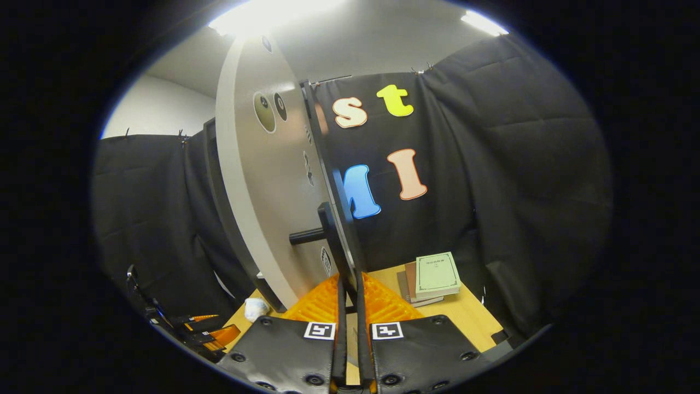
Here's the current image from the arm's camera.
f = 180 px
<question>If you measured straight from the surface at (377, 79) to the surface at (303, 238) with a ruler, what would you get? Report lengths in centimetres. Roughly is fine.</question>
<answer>123 centimetres</answer>
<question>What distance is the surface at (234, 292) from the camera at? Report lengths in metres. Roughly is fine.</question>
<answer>0.69 metres</answer>
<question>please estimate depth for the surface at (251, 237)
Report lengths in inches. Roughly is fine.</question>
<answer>4 inches</answer>
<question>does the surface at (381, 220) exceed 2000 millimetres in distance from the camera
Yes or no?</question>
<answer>No</answer>
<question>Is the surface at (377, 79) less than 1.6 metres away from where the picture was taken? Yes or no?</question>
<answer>Yes</answer>
